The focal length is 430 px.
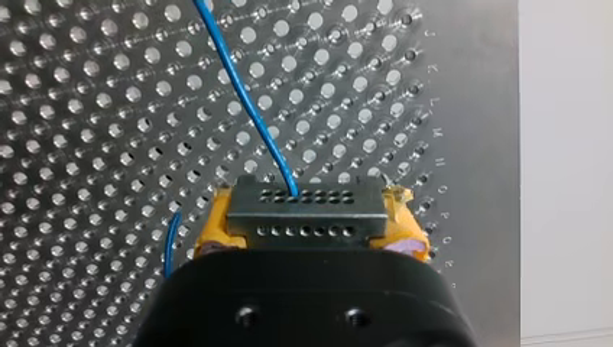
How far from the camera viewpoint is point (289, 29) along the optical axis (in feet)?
0.92

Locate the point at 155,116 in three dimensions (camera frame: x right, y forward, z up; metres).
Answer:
(-0.099, 0.282, 0.045)

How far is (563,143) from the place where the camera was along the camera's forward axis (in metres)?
0.34

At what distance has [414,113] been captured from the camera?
29.8cm

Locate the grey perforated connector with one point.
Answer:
(304, 213)

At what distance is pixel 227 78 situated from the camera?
0.899 feet

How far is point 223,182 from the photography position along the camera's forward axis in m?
0.30

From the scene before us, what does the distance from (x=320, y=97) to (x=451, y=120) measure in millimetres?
92

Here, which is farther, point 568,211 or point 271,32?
point 568,211

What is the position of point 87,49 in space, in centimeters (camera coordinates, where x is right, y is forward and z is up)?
(-13.5, 26.7, 8.3)

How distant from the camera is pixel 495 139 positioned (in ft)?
0.99

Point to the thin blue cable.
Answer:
[245, 96]

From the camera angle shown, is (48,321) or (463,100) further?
(48,321)

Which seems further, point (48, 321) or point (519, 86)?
point (48, 321)

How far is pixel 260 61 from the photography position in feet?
0.94

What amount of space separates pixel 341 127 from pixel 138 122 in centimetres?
13.6

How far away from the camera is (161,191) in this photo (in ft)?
1.00

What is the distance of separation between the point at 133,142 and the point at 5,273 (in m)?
0.16

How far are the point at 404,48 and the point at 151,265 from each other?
23.9cm
